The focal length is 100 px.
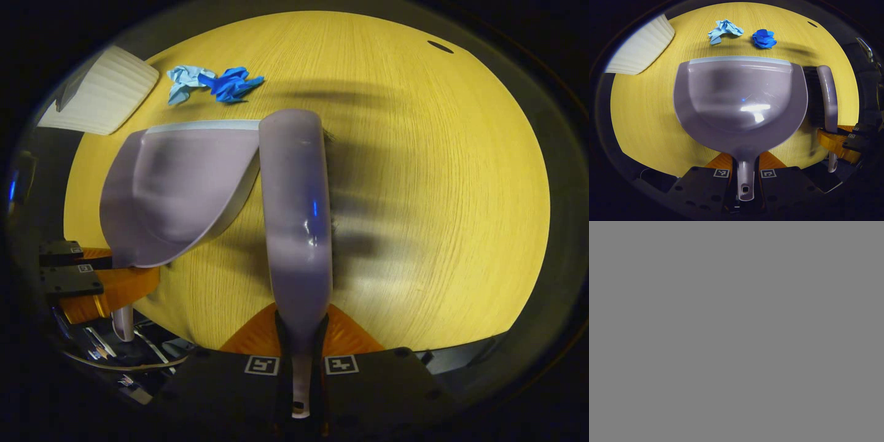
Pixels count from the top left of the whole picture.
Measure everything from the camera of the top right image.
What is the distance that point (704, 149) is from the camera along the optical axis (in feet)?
0.591

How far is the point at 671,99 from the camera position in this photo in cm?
16.8

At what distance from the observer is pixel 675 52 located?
0.157 meters

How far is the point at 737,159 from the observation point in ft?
0.355

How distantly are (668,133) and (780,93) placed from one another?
239 millimetres

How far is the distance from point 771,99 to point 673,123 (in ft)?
0.640

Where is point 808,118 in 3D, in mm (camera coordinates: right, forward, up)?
(156, 176, -19)

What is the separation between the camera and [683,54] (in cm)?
15.9

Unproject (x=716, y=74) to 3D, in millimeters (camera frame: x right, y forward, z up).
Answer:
(-34, 153, 67)

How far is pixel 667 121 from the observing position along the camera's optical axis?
0.171 metres

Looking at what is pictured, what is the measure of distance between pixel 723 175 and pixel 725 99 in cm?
12.3

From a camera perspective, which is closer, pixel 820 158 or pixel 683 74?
pixel 683 74

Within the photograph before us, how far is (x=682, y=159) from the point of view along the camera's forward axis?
7.22 inches

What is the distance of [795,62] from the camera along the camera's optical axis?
161mm

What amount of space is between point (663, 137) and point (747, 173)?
0.197 m

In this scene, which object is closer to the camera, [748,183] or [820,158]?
[748,183]

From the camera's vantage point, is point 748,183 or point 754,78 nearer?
point 748,183
